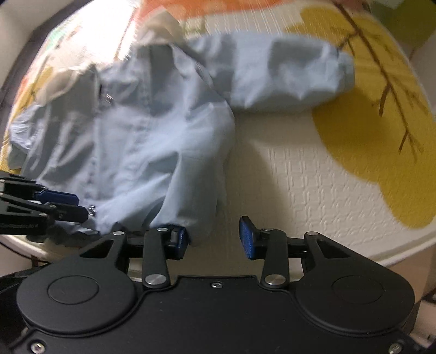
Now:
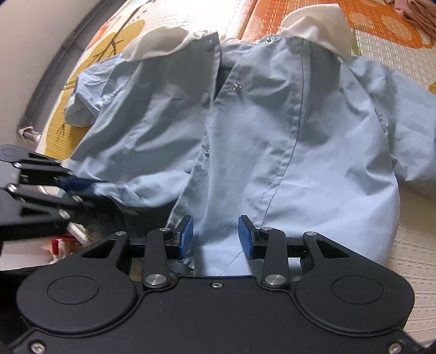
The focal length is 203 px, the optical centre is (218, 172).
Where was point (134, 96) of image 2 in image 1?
[49, 129]
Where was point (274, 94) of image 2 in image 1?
[132, 91]
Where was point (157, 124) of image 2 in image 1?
[68, 143]
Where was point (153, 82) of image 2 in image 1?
[59, 115]
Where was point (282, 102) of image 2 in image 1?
[137, 95]
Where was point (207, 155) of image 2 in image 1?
[97, 150]
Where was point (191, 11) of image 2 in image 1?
[84, 49]
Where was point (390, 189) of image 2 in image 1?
[215, 117]
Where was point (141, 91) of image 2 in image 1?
[53, 124]
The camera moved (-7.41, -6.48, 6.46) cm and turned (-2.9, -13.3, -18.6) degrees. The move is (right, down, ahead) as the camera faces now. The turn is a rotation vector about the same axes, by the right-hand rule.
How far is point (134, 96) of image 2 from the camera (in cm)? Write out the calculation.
Match in image 1: (49, 129)
Lens distortion: too large to triangulate
Estimated depth ≈ 23.7 cm
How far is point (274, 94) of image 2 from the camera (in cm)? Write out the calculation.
Match in image 1: (132, 91)
Lens distortion: too large to triangulate
Estimated depth ≈ 18.3 cm
